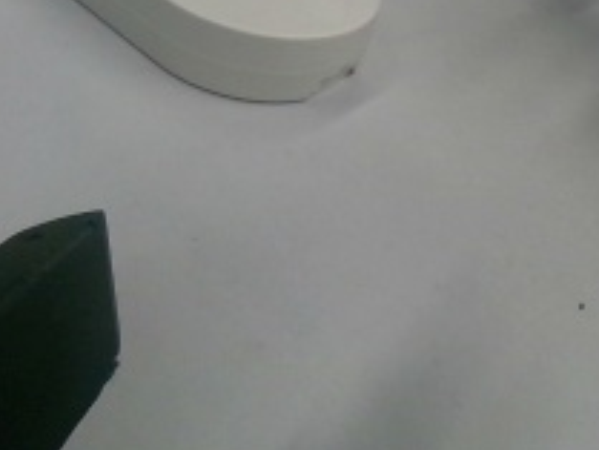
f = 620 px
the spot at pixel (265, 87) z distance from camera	22.6 cm
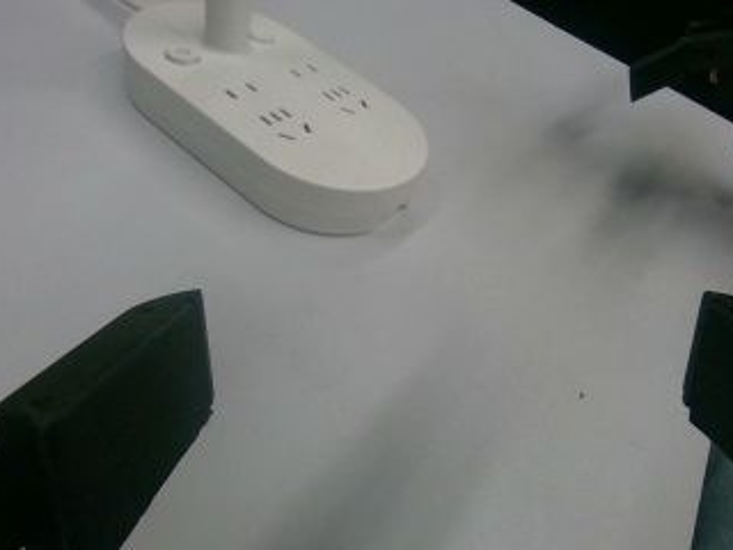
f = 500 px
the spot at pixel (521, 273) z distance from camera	25.7 cm
